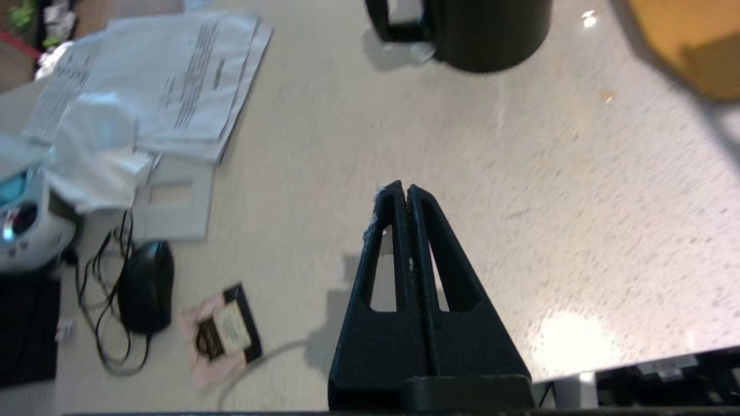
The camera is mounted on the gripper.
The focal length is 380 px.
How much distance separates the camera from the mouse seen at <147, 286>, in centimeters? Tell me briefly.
Looks like 46.3 centimetres.
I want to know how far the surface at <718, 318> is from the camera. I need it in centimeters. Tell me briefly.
Somewhere near 31.0 centimetres.
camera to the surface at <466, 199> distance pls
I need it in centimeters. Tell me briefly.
That's 39.5 centimetres.
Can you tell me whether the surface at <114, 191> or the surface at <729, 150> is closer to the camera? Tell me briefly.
The closer one is the surface at <729, 150>.
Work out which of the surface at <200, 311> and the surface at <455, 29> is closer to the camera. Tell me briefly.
The surface at <455, 29> is closer.
